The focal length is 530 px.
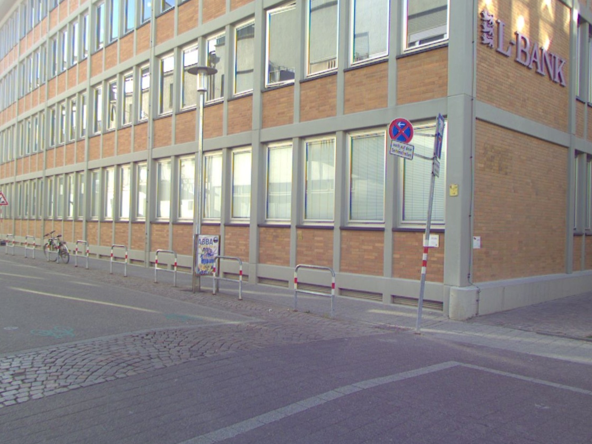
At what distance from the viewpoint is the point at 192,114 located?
15.0 meters

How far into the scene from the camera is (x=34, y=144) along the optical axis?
25.5 metres

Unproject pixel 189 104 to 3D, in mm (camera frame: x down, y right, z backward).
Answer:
(-3365, -3183, -15350)

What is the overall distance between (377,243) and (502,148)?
9.57 ft

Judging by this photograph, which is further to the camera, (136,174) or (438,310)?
(136,174)

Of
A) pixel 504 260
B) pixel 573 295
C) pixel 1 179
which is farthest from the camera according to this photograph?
pixel 1 179

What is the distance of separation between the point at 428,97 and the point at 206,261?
5.54 m

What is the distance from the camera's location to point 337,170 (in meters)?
11.4

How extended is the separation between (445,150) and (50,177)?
19731 mm

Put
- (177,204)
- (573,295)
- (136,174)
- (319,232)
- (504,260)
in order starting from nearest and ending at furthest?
(504,260) → (319,232) → (573,295) → (177,204) → (136,174)

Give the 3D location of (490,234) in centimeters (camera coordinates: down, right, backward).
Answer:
(21, 357, -1041)

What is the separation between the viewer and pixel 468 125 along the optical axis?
9607 millimetres

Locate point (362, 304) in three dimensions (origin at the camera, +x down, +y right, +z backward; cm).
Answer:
(150, 122, -1031)

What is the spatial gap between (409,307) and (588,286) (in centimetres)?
608

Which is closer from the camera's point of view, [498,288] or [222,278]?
[498,288]

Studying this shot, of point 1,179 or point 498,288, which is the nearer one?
point 498,288

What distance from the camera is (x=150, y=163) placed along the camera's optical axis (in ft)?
53.9

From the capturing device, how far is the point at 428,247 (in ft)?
26.7

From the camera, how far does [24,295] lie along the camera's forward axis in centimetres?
910

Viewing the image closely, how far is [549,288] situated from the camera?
11928 millimetres

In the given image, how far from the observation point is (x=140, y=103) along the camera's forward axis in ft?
57.1

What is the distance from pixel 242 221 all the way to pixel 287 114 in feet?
9.46

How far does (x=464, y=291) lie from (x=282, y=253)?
14.7ft
